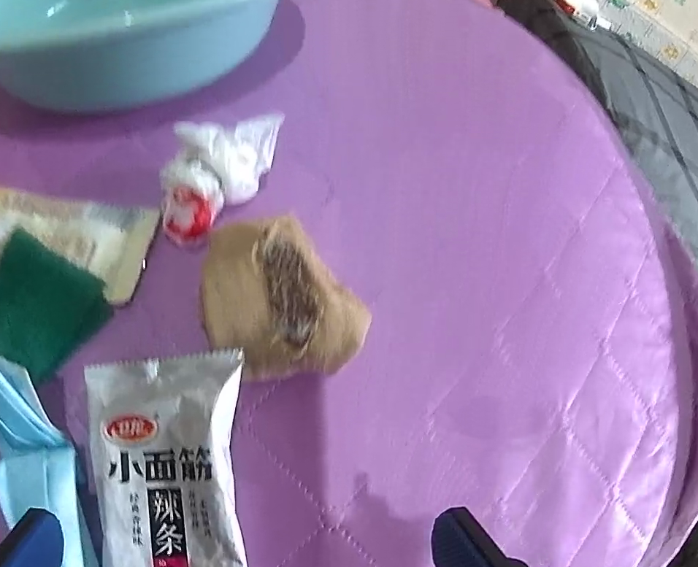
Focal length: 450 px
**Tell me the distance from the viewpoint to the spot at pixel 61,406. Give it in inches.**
around 7 inches

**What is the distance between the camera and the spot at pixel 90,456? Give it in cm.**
around 16 centimeters

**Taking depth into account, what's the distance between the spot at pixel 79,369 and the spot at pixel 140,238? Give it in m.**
around 0.07 meters

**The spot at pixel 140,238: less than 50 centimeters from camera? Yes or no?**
yes

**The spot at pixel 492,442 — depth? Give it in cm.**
around 20 centimeters

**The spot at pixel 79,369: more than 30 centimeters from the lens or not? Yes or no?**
no

